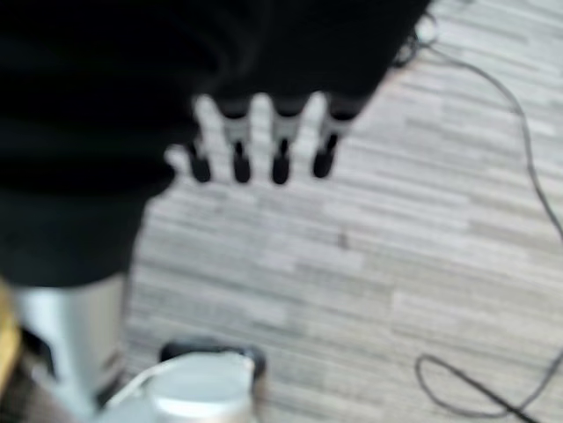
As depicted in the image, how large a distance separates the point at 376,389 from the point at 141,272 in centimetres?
53.9

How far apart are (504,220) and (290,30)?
2.881ft

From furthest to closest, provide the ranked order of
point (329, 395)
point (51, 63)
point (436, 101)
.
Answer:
point (436, 101)
point (329, 395)
point (51, 63)

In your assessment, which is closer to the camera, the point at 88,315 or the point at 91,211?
the point at 91,211

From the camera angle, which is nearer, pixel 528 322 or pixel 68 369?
pixel 68 369

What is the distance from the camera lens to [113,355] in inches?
6.49

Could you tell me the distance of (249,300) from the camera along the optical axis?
1.951 feet

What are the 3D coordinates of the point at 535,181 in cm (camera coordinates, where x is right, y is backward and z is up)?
(73.5, -76.5, 12.1)

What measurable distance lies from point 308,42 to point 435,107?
0.937 meters

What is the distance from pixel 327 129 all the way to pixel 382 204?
2.065ft

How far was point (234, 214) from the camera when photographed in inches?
25.89

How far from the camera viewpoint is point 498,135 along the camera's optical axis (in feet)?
2.654

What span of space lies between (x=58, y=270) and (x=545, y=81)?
1.374 m

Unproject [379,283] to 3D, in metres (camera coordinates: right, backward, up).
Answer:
(0.250, -0.631, -0.132)

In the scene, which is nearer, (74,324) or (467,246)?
(74,324)

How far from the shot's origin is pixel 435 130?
79.3 cm

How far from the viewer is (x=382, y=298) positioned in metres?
0.620

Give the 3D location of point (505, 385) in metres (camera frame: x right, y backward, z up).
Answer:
(0.494, -0.577, -0.336)

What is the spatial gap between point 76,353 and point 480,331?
75.1 cm

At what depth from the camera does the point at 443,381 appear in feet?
1.872

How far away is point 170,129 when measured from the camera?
6.7cm

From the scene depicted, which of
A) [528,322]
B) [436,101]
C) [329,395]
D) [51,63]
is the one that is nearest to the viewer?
[51,63]

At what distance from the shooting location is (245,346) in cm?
55.9
